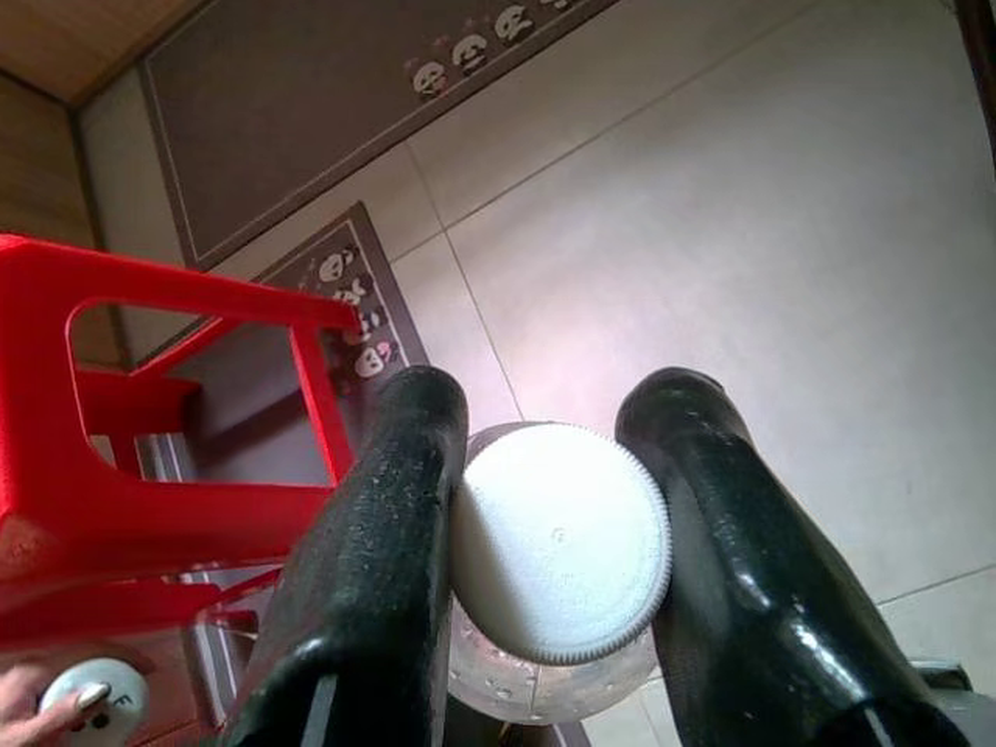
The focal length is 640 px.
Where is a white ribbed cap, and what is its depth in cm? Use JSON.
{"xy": [557, 529], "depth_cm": 7.4}
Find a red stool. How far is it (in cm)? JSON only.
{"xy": [91, 533], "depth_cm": 46.6}
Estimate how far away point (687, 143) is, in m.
0.737
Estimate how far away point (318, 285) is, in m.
0.927
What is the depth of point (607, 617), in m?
0.070
